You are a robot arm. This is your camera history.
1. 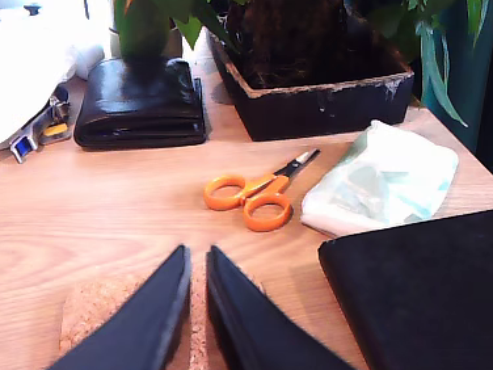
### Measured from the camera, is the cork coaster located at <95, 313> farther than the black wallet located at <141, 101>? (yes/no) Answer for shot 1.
no

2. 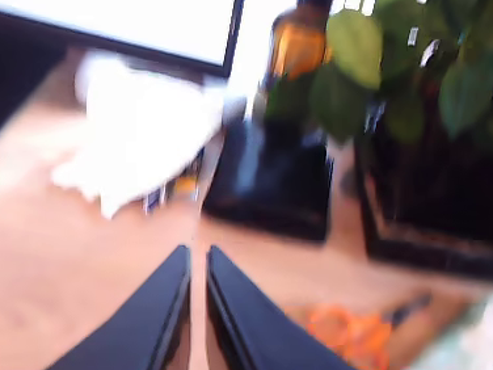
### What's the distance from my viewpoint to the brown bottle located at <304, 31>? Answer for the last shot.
approximately 463 mm

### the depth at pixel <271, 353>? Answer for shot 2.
approximately 88 mm

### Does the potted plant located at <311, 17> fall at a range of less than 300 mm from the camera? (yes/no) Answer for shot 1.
no

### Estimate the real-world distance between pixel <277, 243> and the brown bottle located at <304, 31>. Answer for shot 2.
approximately 165 mm

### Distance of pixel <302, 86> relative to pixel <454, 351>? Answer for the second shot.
approximately 217 mm

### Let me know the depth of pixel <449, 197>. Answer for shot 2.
approximately 498 mm

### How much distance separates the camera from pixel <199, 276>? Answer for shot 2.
approximately 424 mm

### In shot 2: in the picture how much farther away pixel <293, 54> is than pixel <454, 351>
approximately 75 mm

